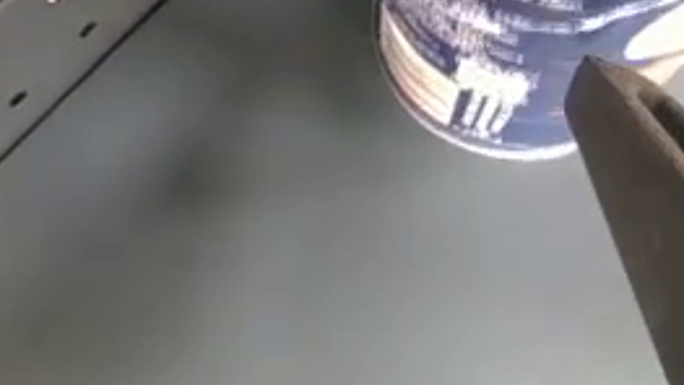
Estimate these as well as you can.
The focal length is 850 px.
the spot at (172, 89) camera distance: 8.4 inches
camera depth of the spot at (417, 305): 8.0 inches
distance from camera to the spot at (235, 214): 8.2 inches
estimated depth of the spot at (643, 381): 7.9 inches
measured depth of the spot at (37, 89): 7.9 inches
